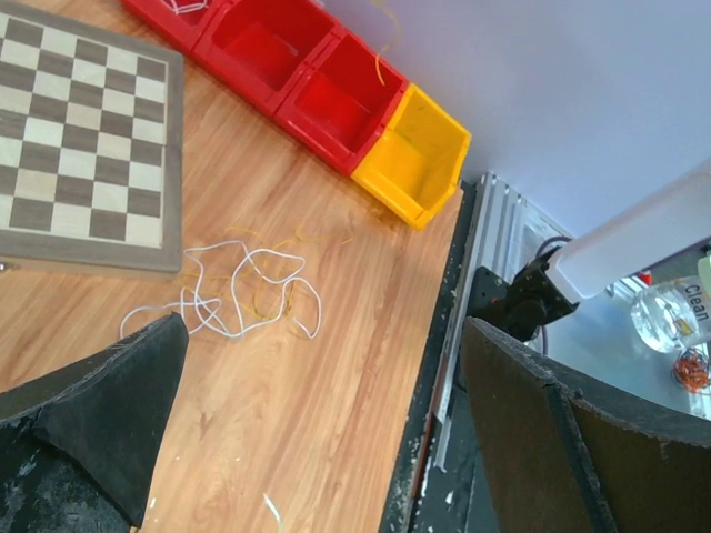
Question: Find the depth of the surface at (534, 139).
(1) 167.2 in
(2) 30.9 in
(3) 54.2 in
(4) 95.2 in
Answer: (2) 30.9 in

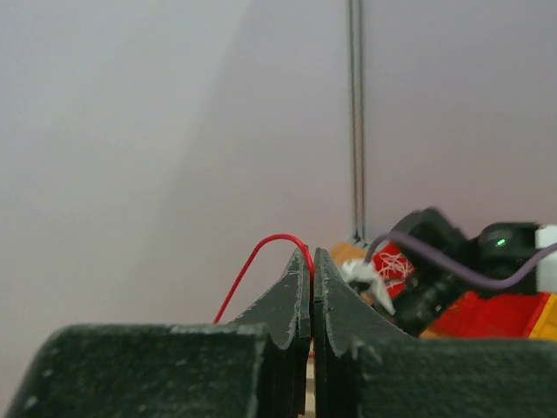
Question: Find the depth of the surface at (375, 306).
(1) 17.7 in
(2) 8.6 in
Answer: (1) 17.7 in

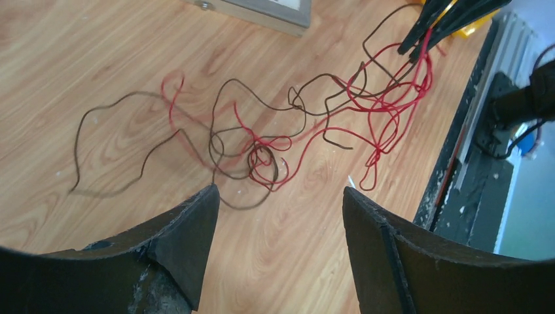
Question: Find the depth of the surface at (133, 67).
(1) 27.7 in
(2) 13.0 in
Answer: (2) 13.0 in

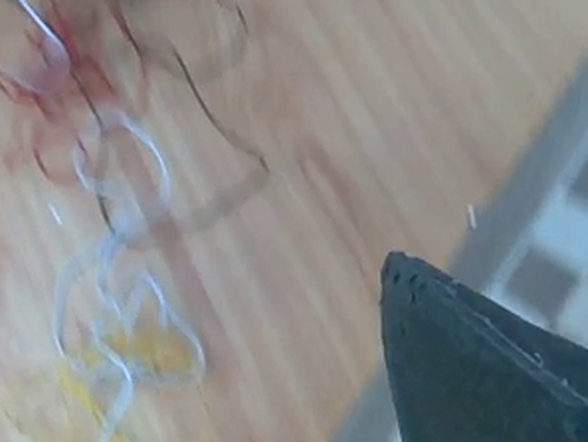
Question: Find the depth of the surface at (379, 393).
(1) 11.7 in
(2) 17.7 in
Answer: (2) 17.7 in

